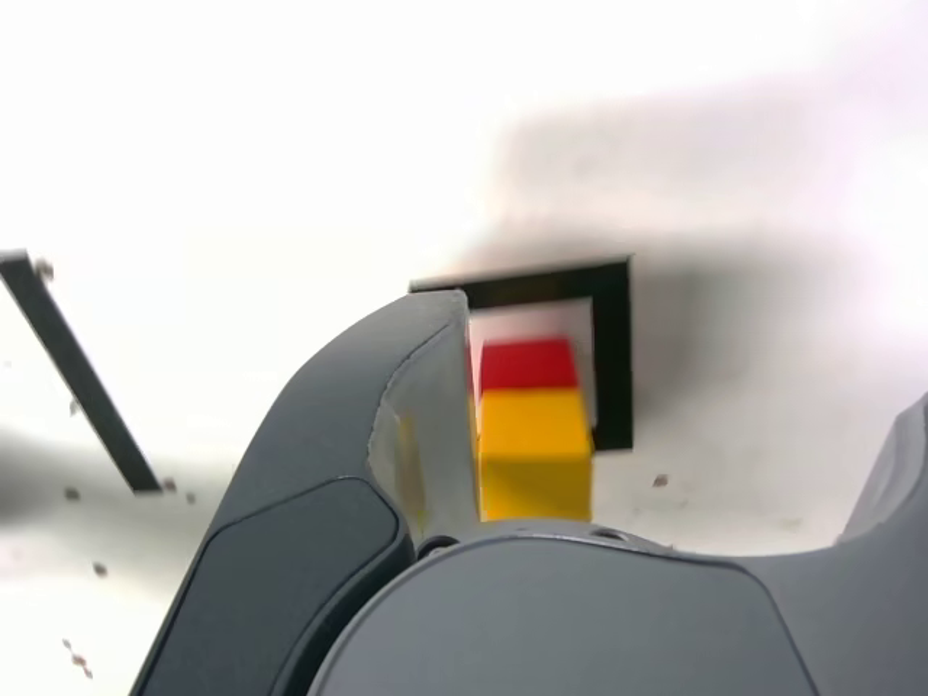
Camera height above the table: 9 inches
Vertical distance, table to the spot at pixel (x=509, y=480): 3 inches
